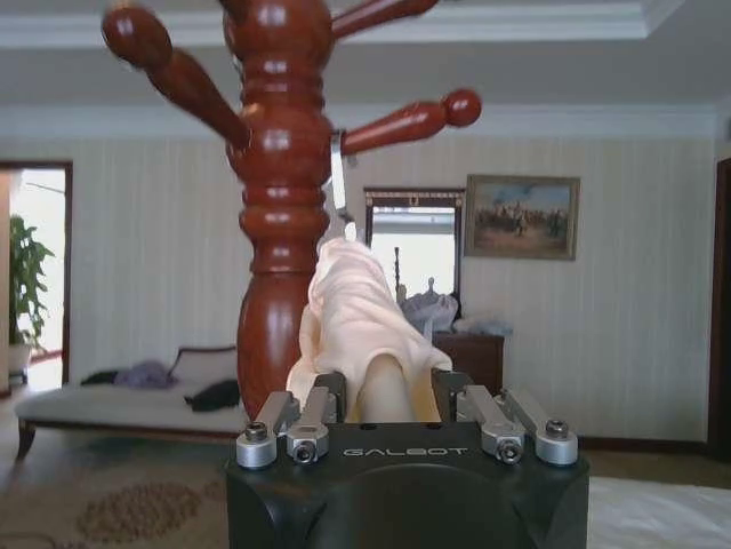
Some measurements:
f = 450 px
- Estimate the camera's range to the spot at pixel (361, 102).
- 3.29 m.
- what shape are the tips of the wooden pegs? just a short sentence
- they end in round, ball-like knobs.
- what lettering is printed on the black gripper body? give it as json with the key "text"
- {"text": "GALBOT"}
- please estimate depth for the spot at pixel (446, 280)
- 3.33 m.
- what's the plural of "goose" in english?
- geese
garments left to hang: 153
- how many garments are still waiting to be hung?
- 153 garments
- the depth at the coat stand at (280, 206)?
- 0.34 m.
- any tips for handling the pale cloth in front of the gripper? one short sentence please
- grip it gently and move slowly so the fabric doesn't snag or pull on the stand.
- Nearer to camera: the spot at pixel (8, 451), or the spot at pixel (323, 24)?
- The spot at pixel (323, 24).
